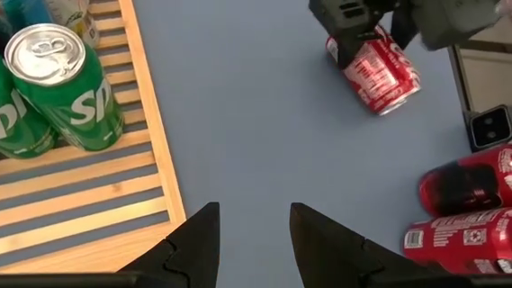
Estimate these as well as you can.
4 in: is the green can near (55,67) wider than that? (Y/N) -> N
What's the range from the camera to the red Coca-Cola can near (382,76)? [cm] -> It's roughly 33.7 cm from the lens.
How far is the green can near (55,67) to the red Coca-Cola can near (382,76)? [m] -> Approximately 0.332 m.
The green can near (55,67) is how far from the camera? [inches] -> Its depth is about 8.2 in.
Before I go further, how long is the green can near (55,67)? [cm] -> around 12.7 cm
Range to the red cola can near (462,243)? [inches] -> I'd estimate 10.0 in.
